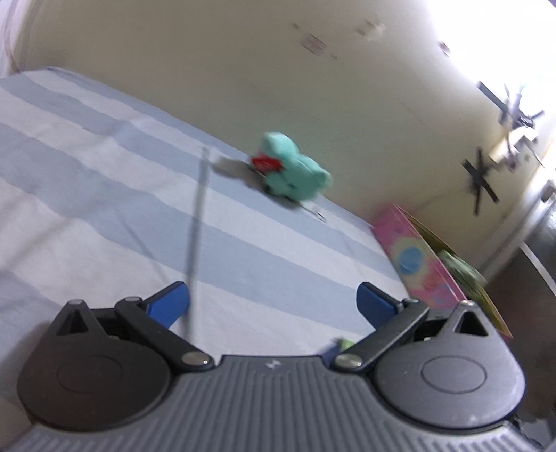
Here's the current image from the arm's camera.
camera-to-spot at pixel [104, 288] distance (m):
0.110
the spot at pixel [366, 330] depth estimate (m):
0.214
shallower of the spot at pixel [483, 178] and the spot at pixel [372, 132]:
spot at pixel [372, 132]
the spot at pixel [196, 264] depth (from camera) (m):
0.163
depth reading for the spot at pixel [306, 288] (m):
0.212
